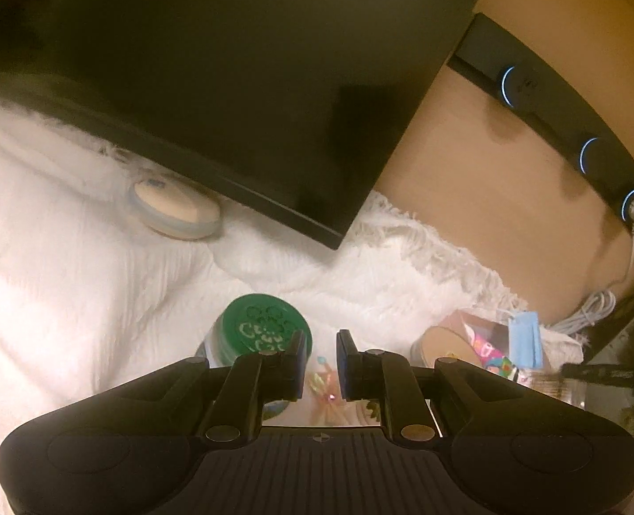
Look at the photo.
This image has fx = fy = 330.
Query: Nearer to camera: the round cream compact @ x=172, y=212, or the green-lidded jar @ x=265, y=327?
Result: Going with the green-lidded jar.
